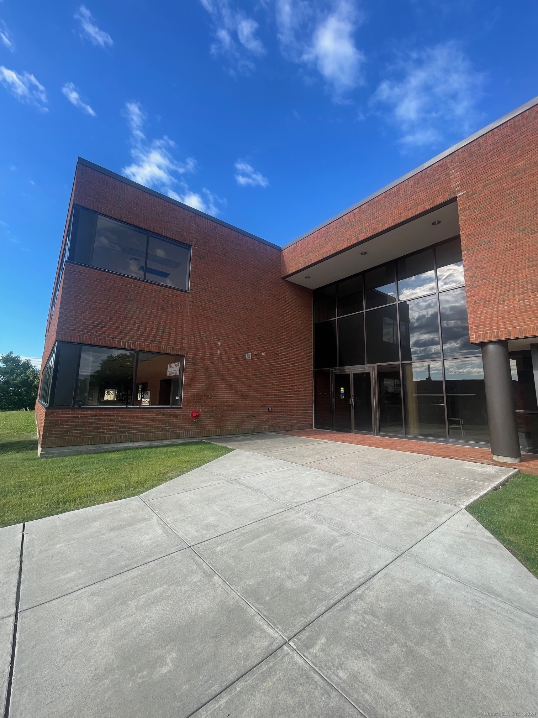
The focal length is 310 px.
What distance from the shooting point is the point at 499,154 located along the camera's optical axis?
25.2ft

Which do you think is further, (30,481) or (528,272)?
(528,272)

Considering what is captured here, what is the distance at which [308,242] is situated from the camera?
12.6m

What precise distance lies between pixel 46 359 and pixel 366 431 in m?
15.4

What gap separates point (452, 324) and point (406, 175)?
190 inches

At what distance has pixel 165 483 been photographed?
530 cm

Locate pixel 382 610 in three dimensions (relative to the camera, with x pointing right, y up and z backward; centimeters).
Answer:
(82, -182, -225)

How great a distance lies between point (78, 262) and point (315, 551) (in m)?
9.18

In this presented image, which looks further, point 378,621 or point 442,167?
point 442,167

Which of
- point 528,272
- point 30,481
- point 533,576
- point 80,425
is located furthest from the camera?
point 80,425

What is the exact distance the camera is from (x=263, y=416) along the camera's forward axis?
40.4ft

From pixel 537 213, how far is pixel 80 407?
12.0 metres

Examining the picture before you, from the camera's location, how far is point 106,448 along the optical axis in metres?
8.43

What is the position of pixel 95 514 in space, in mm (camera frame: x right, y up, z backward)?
(-2209, -1982, -3969)

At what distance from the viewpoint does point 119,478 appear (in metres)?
5.55

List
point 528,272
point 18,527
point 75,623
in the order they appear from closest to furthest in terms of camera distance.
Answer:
point 75,623 → point 18,527 → point 528,272

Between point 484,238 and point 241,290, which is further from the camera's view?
point 241,290

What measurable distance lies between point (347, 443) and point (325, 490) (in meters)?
4.87

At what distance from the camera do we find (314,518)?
3.82m

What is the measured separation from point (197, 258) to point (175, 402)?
200 inches

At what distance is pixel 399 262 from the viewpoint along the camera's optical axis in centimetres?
1172

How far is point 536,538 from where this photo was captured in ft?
10.8

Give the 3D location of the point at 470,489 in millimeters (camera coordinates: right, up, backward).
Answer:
(3201, -2071, -4938)
